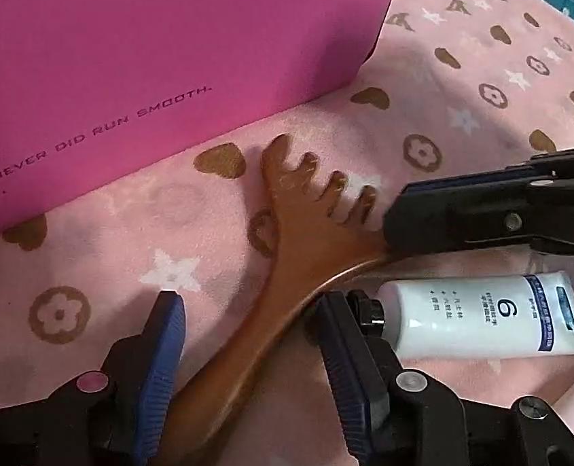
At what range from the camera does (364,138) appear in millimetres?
165

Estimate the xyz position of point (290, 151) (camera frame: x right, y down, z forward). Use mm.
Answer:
(1, -30, 155)

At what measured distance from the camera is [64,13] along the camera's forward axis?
0.251ft

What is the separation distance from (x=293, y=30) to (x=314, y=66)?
0.026 meters

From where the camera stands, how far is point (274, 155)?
14.9cm

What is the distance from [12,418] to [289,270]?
0.283 ft

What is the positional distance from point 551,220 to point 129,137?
0.428ft

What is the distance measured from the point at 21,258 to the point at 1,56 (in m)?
0.070

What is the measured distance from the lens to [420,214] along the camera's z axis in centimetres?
12.5

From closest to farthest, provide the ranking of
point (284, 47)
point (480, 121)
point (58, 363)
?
1. point (58, 363)
2. point (284, 47)
3. point (480, 121)

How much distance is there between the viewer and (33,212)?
0.122 m

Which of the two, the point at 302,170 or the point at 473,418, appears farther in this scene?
the point at 302,170

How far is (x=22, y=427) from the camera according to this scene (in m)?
0.065

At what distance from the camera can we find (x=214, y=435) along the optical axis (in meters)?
0.100

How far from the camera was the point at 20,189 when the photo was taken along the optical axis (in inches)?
4.34

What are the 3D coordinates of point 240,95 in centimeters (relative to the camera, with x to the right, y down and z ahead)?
(-1.6, -4.8, 14.1)

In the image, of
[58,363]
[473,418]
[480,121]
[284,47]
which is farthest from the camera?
[480,121]

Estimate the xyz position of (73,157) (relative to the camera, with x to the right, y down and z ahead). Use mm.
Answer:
(-66, -22, 115)

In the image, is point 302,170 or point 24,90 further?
point 302,170

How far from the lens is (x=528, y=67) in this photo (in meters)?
0.223

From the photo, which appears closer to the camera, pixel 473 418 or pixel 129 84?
pixel 473 418

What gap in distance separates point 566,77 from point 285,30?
0.726 ft

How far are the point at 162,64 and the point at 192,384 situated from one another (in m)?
0.090
